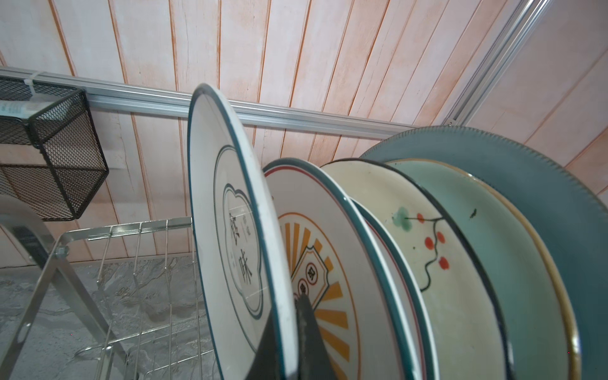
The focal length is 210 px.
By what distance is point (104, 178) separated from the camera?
1.145ft

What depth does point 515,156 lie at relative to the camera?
0.130m

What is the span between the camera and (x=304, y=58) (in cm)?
39.5

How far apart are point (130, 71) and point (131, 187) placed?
219 millimetres

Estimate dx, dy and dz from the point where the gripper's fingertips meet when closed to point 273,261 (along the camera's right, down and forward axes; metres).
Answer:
(-0.003, -0.031, -0.035)

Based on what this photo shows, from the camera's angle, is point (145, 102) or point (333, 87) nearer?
point (145, 102)

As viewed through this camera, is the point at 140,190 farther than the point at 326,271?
Yes

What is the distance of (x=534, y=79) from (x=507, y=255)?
0.529 meters

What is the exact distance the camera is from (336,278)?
0.351 feet

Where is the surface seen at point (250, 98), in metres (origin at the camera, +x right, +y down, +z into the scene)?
(-0.075, -0.158, 0.410)

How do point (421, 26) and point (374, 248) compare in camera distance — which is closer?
point (374, 248)

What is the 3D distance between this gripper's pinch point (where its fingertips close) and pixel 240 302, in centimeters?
8.5

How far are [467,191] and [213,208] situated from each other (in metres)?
0.188

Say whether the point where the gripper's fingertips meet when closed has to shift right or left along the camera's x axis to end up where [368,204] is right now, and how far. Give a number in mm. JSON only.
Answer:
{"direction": "right", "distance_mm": 53}

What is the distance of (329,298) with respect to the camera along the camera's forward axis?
114 mm

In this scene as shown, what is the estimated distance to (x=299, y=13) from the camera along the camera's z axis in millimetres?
354

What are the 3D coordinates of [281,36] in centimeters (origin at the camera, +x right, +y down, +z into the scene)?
(-1.3, -24.2, 36.6)

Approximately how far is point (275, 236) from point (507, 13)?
66.4cm

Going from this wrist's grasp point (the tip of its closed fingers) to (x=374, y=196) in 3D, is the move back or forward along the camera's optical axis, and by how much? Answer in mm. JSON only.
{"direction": "forward", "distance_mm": 42}

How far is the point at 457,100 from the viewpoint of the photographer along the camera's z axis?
51.8 centimetres

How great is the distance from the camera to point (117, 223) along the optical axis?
0.480 metres

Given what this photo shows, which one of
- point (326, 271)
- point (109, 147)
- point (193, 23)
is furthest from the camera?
point (109, 147)

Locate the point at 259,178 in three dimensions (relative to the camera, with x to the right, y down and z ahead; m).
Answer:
(-0.009, -0.002, 0.066)

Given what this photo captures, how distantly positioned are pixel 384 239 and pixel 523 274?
0.075m

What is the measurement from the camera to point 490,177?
14.1 cm

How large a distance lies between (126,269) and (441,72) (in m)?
0.831

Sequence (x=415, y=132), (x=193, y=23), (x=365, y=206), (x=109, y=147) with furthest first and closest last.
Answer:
(x=109, y=147)
(x=193, y=23)
(x=415, y=132)
(x=365, y=206)
